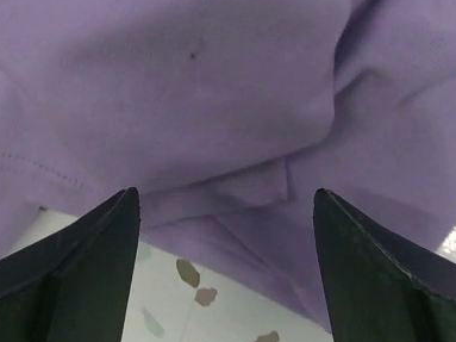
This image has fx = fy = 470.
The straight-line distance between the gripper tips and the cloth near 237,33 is 5.3 centimetres.
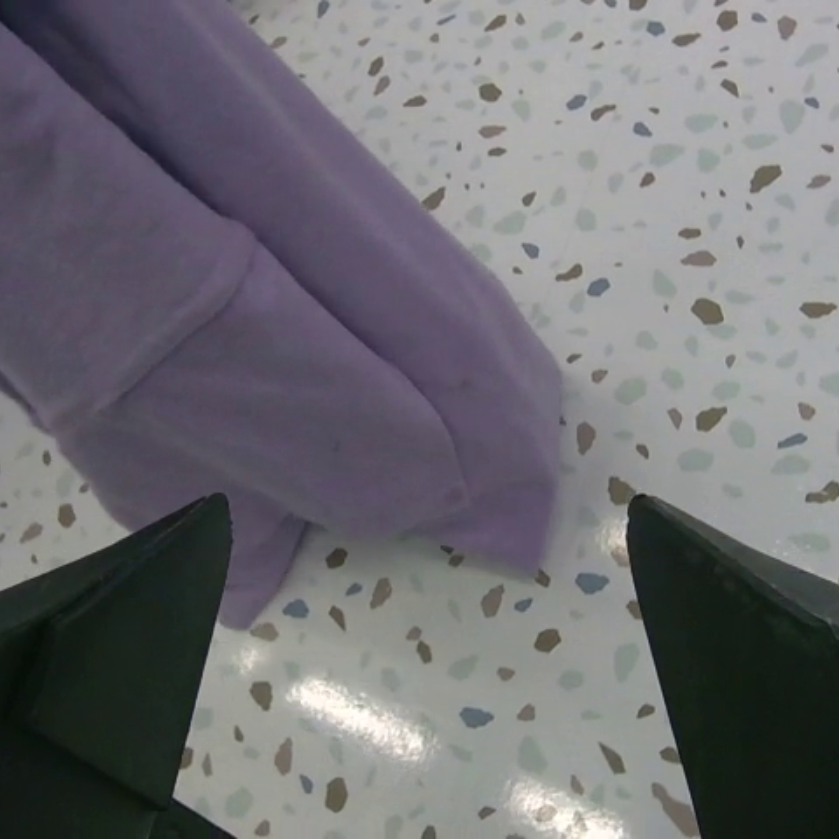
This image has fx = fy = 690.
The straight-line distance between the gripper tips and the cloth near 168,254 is 14.4 centimetres.
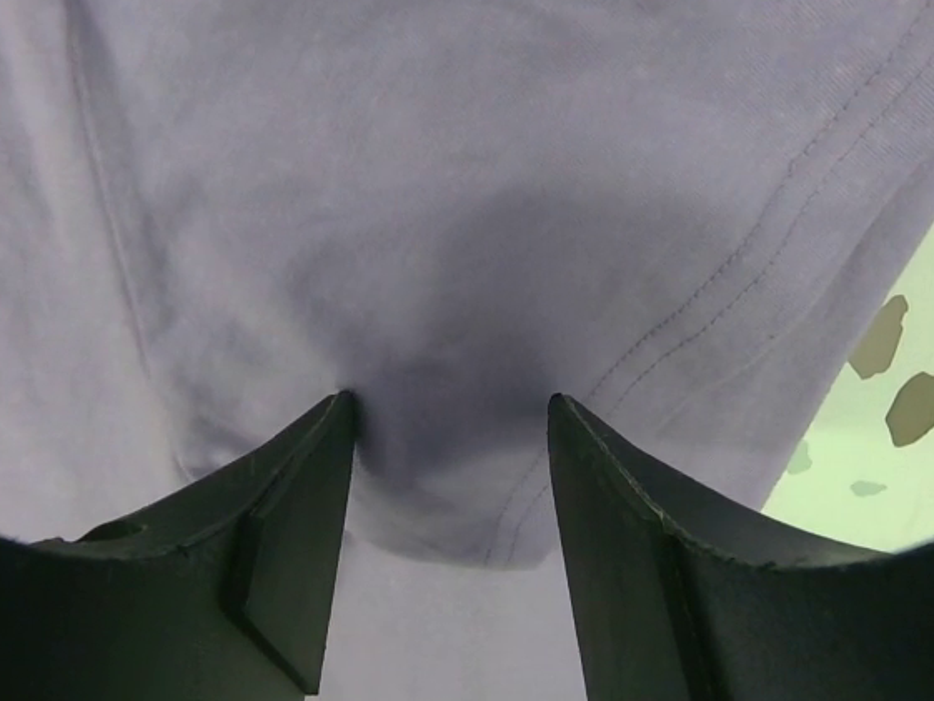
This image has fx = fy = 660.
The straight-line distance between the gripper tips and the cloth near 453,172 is 5.3 centimetres.
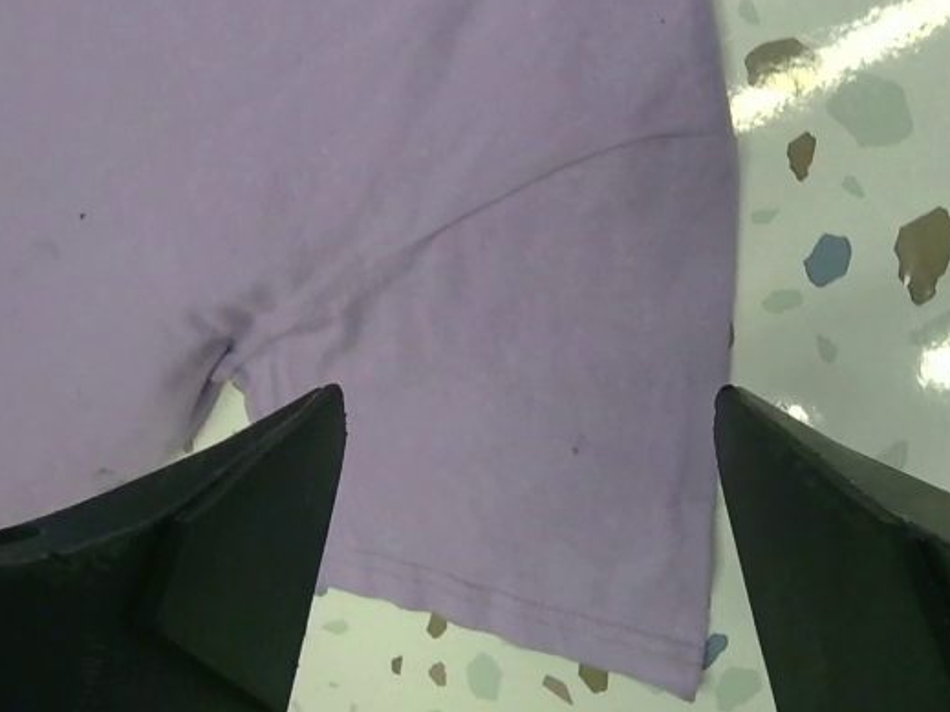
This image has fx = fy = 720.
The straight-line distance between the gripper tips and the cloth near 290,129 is 18.7 centimetres.
